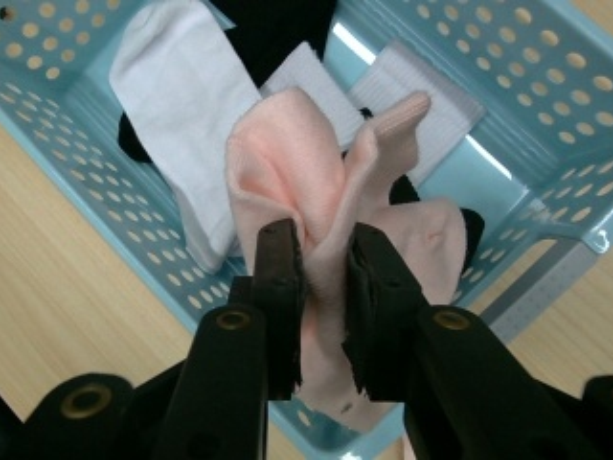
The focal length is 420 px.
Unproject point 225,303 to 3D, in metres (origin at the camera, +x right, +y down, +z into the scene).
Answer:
(-0.045, 0.040, 0.225)

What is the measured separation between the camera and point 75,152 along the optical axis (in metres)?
0.225

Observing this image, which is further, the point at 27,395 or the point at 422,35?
the point at 27,395

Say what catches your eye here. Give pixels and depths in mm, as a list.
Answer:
- blue basket (566, 115): 217 mm
- white sock (173, 87): 260 mm
- pink sock (297, 183): 112 mm

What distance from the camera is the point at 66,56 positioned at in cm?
25.4

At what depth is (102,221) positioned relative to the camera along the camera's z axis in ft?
0.620

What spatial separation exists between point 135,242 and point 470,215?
7.15 inches

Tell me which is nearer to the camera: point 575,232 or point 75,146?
point 575,232

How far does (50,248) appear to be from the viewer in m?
0.278

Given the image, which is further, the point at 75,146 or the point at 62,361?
the point at 62,361

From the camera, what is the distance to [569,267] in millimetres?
172

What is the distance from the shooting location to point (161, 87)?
26.2cm

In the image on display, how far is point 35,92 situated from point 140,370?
0.190m

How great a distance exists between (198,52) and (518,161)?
0.205 m

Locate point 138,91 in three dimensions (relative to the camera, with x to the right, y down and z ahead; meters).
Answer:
(-0.109, -0.091, 0.264)

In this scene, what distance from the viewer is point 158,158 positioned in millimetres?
252

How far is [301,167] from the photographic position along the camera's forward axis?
0.364 feet
